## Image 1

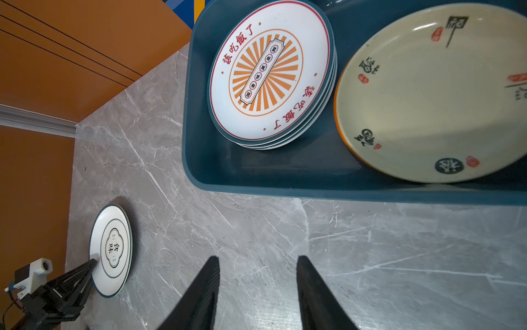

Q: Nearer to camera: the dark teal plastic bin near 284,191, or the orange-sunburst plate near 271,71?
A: dark teal plastic bin
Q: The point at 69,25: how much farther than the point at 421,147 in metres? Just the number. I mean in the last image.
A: 0.170
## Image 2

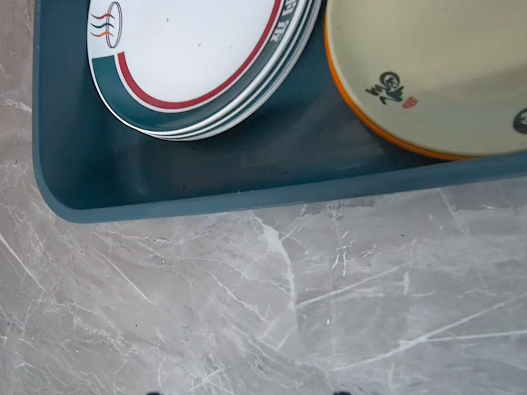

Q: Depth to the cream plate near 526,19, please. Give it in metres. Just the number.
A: 0.182
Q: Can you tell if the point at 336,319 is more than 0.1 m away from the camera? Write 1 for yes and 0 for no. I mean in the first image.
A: 0
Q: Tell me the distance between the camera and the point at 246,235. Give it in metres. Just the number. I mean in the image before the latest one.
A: 0.270
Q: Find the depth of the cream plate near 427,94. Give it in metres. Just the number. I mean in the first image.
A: 0.178
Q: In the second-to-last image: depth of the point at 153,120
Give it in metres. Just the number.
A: 0.415
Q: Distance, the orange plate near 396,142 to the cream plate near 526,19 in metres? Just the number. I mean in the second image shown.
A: 0.079
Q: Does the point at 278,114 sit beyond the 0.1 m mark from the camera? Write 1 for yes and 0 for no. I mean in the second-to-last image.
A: 1
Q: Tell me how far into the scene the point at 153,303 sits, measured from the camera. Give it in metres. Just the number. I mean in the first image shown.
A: 0.344
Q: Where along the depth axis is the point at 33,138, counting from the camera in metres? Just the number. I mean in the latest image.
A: 0.233
